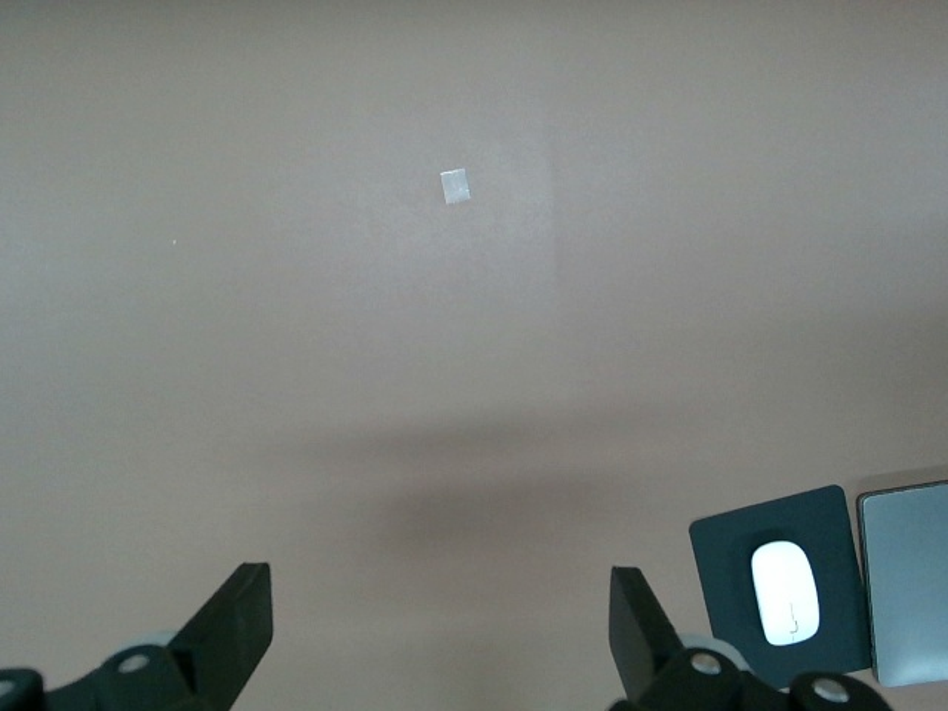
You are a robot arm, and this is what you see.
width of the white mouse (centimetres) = 6.0
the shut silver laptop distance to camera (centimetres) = 58.4
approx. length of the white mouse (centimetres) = 11.0
